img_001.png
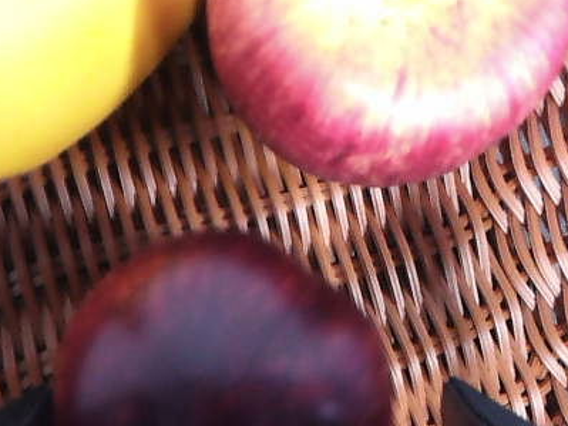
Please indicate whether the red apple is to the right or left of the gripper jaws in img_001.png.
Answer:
right
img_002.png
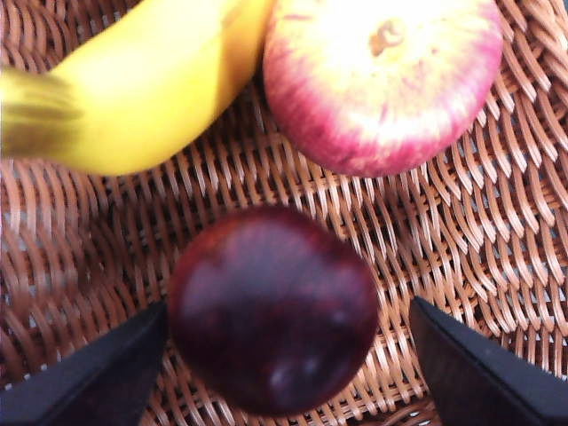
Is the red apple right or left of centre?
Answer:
right
